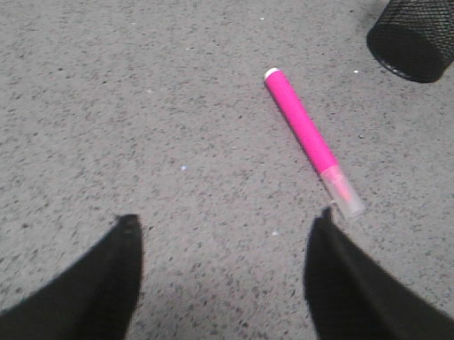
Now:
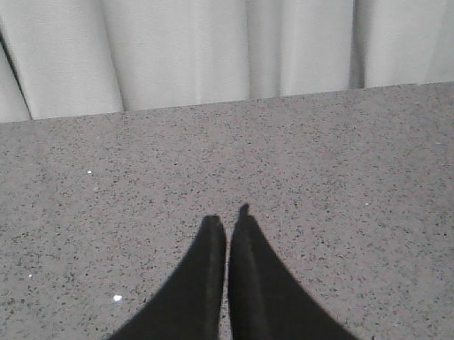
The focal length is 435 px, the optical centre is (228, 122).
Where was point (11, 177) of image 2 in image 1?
out of view
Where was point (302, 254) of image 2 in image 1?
[192, 47]
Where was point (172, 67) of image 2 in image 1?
out of view
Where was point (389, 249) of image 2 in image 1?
[272, 56]
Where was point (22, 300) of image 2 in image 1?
out of view
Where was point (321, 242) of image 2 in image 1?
[212, 40]
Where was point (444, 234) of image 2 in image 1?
[322, 53]
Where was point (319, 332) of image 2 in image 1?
on the gripper
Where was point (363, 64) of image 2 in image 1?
out of view
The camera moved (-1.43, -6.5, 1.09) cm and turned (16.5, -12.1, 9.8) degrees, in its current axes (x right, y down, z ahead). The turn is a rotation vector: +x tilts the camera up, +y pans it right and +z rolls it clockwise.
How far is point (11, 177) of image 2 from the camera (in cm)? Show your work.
In image 1: out of view, so can't triangulate
Estimated depth ≈ 43.7 cm
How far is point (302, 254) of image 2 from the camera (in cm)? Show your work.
In image 1: (192, 47)
Lens distortion: small
Corrected for the turn = (192, 47) rotated by (-16.5, 12.1, -9.8) degrees = (283, 172)
Disparity in y = 172 - 254 = -82 px
Pixels from centre = 172 - 122 = 50 px
Depth = (focal length × move down - pixels from centre × move ahead) / disparity = (435 × (-6.5) - 50 × 1.09) / (-82) = (-2827.5 - 54.5) / (-82) = -2882 / (-82) = 35.1 cm
